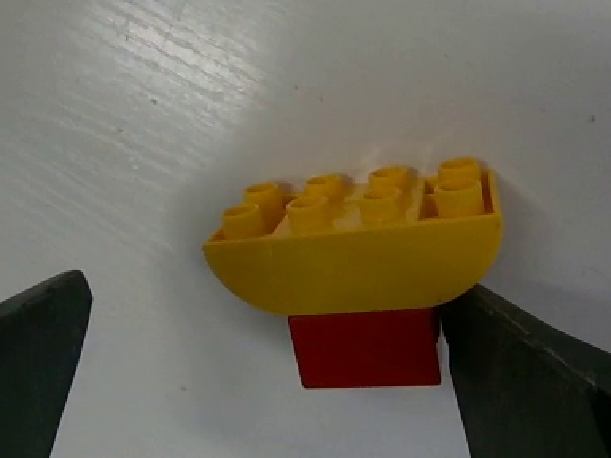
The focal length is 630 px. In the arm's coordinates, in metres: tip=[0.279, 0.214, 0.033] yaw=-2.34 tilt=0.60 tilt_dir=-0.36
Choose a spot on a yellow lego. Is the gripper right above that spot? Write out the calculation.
Yellow lego: pixel (401, 240)
Going straight down, the gripper lands at: (262, 287)
Error right in the picture ≈ 0.033 m
Error up in the picture ≈ 0.021 m
Picture right, in the arm's axes = (cos(yaw), sin(yaw)) = (cos(-2.34), sin(-2.34)) = (-0.696, -0.718)
Picture up, in the arm's axes = (-sin(yaw), cos(yaw)) = (0.718, -0.696)
Move = error right × picture right + error up × picture up = 0.033 × (-0.696, -0.718) + 0.021 × (0.718, -0.696) = (-0.008, -0.038) m
Goal = tip + move = (0.279, 0.214) + (-0.008, -0.038) = (0.271, 0.176) m
Length of the move = √((-0.008)² + (-0.038)²) = 0.039 m
Lined up (within 0.02 m)? 0.039 ≥ 0.02, so no
